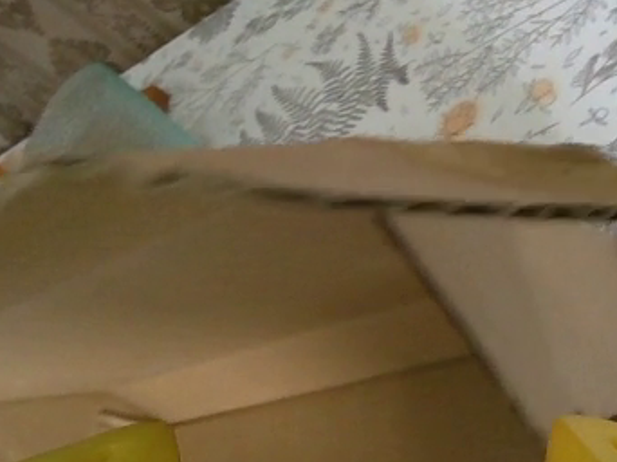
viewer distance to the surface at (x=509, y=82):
34.4 centimeters
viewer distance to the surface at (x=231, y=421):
36.7 centimeters
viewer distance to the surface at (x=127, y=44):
64.7 centimeters
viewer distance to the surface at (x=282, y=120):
45.6 centimeters
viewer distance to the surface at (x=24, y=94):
71.3 centimeters
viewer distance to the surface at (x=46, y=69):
68.1 centimeters
